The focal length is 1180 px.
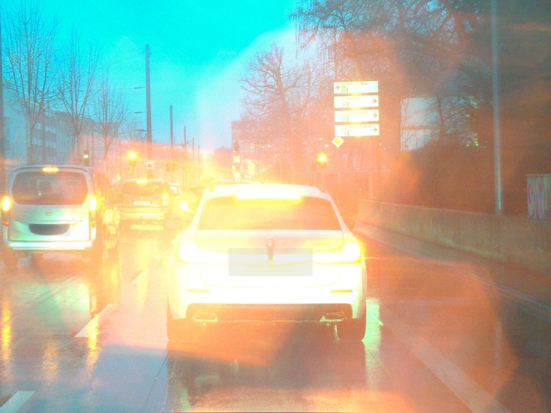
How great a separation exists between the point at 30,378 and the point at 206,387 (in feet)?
35.3

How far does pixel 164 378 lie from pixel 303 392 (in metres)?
1.18

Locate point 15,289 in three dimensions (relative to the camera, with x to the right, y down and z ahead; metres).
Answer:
(-4.46, 1.41, 20.17)

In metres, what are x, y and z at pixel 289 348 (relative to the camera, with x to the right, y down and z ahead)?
(0.12, 1.20, 10.05)

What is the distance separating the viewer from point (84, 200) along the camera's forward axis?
66.5 feet

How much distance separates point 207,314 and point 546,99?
1012cm

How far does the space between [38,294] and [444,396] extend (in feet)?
38.1

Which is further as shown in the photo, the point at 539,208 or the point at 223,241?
the point at 539,208

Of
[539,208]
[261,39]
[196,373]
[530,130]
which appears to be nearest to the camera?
[196,373]

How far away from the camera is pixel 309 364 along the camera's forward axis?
9.96m

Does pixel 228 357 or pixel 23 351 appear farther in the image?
pixel 23 351

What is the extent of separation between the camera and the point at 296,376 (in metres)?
9.97

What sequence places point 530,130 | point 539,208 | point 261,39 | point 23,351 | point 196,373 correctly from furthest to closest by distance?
point 261,39 → point 530,130 → point 539,208 → point 23,351 → point 196,373

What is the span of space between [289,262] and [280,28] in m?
37.3

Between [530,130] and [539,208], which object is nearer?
[539,208]

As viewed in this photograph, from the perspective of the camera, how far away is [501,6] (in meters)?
24.8

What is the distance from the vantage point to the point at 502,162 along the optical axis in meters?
27.5

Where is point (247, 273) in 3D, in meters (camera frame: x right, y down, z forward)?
(-0.24, 0.56, 9.93)

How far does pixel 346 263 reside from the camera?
10080 millimetres

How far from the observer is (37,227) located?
20222 millimetres

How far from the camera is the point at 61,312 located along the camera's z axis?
20162 mm

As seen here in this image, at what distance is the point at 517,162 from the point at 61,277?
10718 mm

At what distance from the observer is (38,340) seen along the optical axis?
20.1 meters
